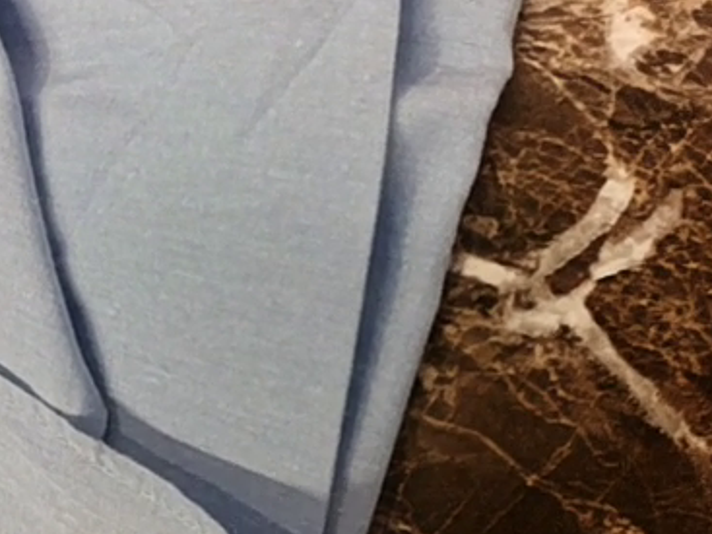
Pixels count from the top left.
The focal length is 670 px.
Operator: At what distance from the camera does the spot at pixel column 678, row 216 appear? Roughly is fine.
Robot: Roughly 10cm
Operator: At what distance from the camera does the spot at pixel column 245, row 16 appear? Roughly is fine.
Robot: Roughly 11cm
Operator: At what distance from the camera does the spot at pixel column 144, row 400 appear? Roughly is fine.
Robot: Roughly 11cm
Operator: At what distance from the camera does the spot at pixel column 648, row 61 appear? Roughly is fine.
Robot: Roughly 10cm
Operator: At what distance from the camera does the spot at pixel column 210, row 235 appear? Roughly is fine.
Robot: Roughly 11cm
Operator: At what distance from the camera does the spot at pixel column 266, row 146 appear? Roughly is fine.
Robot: Roughly 11cm
